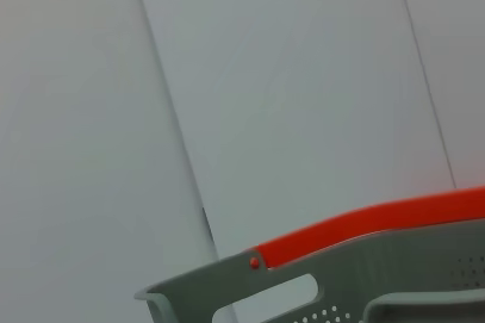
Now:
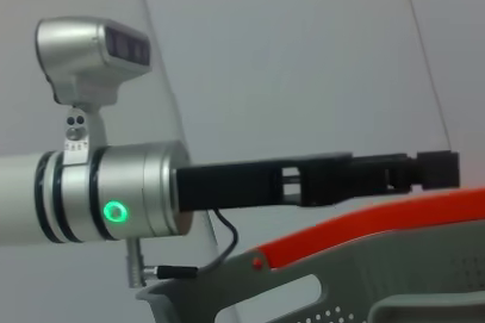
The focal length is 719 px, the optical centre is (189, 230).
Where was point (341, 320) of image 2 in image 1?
[337, 319]
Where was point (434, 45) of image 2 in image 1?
[430, 46]
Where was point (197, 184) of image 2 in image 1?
moved
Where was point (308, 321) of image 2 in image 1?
[304, 320]
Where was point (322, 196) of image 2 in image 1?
moved
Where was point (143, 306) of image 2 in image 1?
[140, 306]
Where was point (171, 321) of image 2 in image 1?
[168, 320]
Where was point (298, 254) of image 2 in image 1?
[295, 253]
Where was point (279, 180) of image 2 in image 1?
moved
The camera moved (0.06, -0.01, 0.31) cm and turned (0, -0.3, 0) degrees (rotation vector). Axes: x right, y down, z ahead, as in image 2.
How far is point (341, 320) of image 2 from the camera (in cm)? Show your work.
In image 1: (337, 319)
Lens distortion: small
Without the rotation = (337, 319) rotated by (0, 0.3, 0) degrees = (341, 319)
Parallax in y = 319 − 320 = -1 px, too small to triangulate
Estimated depth ≈ 64.1 cm
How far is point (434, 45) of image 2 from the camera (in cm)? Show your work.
In image 1: (430, 46)
Lens distortion: small
Without the rotation = (430, 46) rotated by (0, 0.3, 0) degrees = (434, 46)
Parallax in y = 46 − 45 = 1 px, too small to triangulate
Estimated depth ≈ 58.6 cm
